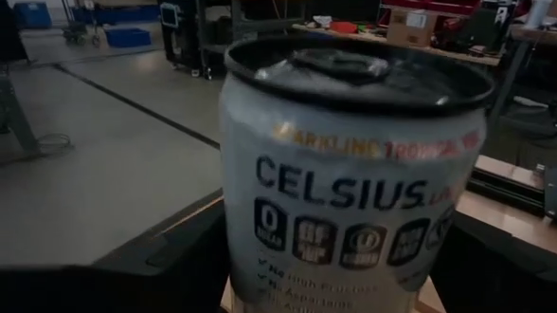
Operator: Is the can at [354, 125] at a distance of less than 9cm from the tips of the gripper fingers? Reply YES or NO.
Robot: YES
